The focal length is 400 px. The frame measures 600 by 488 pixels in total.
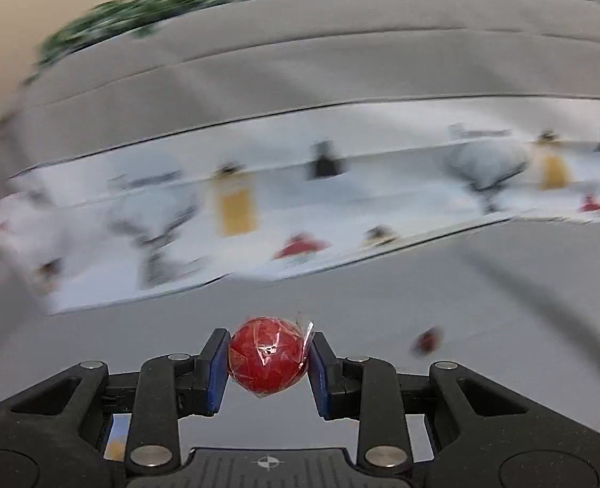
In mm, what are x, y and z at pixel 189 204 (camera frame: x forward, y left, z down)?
(680, 192, -71)

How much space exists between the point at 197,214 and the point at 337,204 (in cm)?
24.2

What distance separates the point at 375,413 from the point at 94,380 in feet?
0.20

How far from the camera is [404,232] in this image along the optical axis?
2.093ft

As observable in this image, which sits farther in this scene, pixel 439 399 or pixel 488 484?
pixel 439 399

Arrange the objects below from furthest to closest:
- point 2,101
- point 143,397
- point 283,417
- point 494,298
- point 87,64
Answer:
point 2,101, point 87,64, point 494,298, point 283,417, point 143,397

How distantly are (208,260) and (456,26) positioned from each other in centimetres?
59.5

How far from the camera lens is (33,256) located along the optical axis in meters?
0.56

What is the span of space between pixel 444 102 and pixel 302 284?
389mm

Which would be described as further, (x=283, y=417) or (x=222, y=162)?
(x=222, y=162)

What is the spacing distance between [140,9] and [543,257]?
2.739 ft

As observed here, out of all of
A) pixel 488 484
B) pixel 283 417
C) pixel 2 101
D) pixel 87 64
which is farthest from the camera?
pixel 2 101

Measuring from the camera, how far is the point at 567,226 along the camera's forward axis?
577 mm

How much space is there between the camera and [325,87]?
61.8 cm

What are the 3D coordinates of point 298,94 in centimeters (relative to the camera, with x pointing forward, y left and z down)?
(62.2, 0.0, -24.4)

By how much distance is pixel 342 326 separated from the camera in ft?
1.58

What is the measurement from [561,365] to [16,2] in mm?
1254

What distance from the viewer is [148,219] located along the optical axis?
2.221 feet

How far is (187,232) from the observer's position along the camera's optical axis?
681 mm

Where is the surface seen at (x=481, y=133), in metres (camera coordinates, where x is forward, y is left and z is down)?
(0.626, -0.319, -0.192)

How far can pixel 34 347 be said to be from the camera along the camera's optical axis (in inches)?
18.99

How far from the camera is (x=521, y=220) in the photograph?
1.996 feet

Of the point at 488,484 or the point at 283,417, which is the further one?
the point at 283,417
